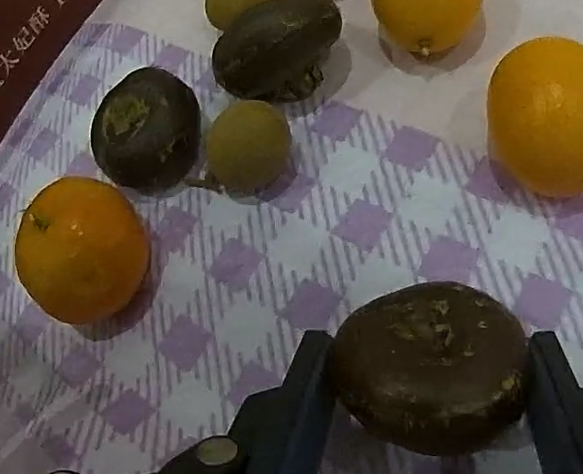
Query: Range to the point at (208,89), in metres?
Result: around 0.183 metres
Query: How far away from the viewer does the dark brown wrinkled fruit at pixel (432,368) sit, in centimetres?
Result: around 9.7 centimetres
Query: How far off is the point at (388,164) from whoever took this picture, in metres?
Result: around 0.149 metres
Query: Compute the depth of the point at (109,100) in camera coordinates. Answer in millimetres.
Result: around 165 millimetres
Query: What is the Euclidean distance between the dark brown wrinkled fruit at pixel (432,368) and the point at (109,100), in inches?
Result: around 5.0 inches
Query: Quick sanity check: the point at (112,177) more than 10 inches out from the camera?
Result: no
